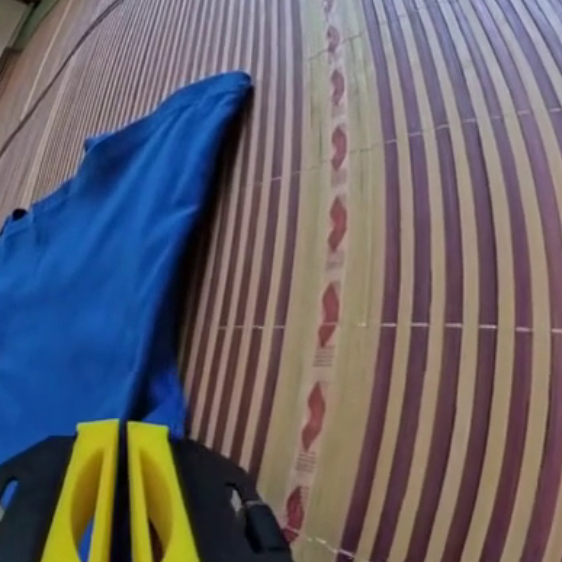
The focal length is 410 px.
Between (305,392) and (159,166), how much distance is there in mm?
221

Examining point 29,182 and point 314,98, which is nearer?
point 314,98

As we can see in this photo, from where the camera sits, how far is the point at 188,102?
344 mm

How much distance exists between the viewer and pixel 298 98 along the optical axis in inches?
11.51

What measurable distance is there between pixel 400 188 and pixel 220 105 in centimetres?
17.2

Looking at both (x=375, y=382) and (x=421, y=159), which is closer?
(x=375, y=382)

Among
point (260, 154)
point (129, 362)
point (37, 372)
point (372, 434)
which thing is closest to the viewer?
point (372, 434)

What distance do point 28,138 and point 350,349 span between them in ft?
3.00

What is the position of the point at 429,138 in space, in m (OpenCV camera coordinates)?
(0.079, -0.075, 0.215)

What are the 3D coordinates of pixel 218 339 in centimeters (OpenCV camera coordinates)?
(-3.9, 3.6, 26.0)

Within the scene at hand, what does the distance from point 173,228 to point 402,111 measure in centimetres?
16.3

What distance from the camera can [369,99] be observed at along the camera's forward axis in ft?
0.82

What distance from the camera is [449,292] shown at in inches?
7.10

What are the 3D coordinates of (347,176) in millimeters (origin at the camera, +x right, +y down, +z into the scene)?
(39, -59, 241)

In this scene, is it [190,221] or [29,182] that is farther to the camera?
[29,182]

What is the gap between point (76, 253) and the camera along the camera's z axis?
1.343 feet

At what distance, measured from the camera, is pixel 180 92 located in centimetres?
35.1

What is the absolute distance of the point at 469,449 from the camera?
148mm

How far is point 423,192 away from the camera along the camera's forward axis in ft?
0.68

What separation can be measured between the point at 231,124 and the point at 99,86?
0.38 meters

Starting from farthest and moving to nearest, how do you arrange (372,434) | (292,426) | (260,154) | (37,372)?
(37,372), (260,154), (292,426), (372,434)

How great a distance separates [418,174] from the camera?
21.1 centimetres
